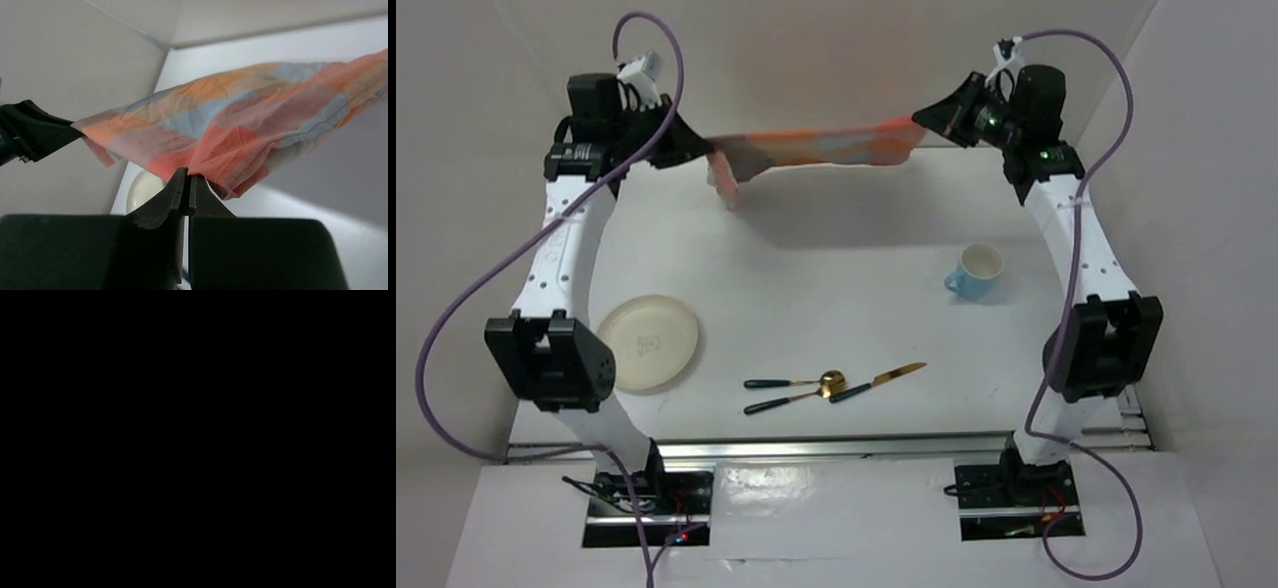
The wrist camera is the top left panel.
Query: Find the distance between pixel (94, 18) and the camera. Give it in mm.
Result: 747 millimetres.
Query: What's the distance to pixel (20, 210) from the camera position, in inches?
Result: 28.5 inches.
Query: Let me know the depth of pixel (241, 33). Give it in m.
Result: 0.615 metres.
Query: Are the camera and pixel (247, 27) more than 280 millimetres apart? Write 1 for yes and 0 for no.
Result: 1
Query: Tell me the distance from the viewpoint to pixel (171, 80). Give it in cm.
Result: 82.8 centimetres.
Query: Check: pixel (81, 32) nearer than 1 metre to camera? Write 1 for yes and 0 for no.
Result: 1
